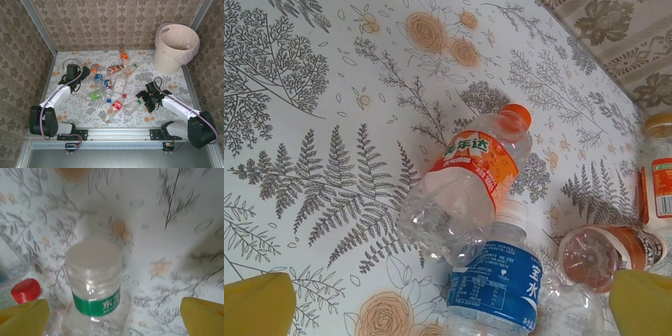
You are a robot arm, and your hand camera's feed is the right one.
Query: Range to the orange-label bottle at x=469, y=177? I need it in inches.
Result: 8.0 inches
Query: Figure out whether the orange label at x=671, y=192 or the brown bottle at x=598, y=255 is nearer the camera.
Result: The brown bottle
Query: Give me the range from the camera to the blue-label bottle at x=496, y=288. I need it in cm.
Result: 19.9 centimetres
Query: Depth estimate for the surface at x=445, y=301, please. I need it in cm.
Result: 24.1 centimetres
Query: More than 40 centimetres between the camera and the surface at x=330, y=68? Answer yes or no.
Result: No
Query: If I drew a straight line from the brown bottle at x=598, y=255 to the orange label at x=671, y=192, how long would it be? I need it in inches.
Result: 6.6 inches
